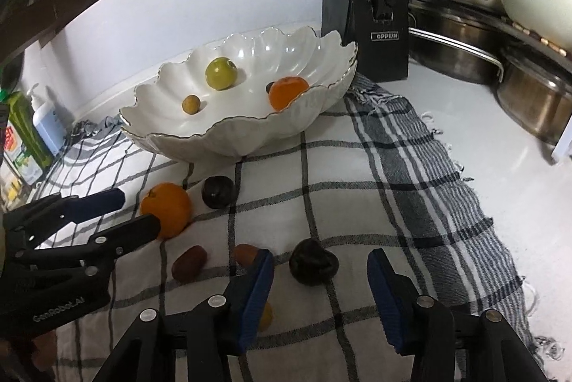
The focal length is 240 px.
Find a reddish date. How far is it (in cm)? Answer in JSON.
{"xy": [189, 263], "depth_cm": 14.7}
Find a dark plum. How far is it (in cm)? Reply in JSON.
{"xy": [218, 192], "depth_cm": 18.0}
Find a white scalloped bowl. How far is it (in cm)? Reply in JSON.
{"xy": [222, 142], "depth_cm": 16.9}
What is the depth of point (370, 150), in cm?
22.2
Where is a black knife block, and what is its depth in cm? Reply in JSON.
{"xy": [372, 15], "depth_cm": 24.7}
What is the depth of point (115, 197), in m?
0.147
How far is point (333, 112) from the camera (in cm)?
26.7
